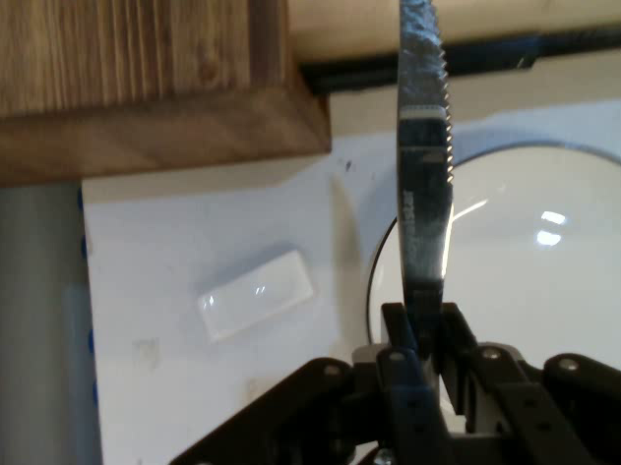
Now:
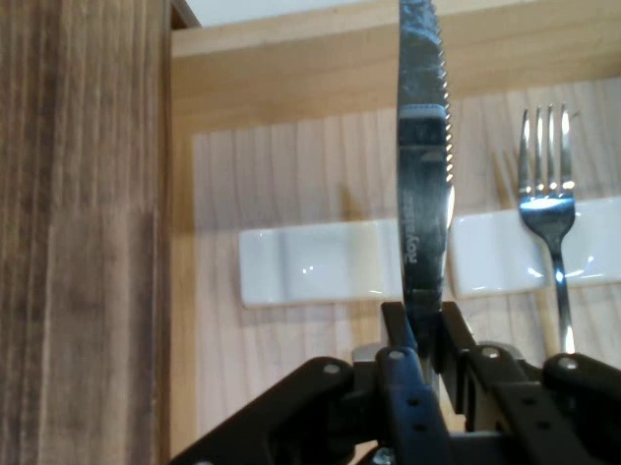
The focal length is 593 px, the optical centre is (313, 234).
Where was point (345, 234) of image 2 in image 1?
out of view
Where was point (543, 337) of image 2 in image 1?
out of view
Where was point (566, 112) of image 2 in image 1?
out of view
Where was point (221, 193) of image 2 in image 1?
out of view
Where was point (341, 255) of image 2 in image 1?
out of view
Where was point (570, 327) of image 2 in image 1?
out of view
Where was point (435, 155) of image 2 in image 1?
moved
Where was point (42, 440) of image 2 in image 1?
out of view
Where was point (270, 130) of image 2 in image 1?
out of view
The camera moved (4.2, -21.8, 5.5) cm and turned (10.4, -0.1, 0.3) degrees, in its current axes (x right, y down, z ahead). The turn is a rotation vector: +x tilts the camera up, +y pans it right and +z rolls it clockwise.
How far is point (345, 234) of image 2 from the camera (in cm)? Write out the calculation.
Match in image 1: out of view, so can't triangulate
Depth ≈ 33.4 cm
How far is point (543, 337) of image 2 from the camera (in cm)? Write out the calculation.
Match in image 1: out of view, so can't triangulate
Depth ≈ 31.9 cm
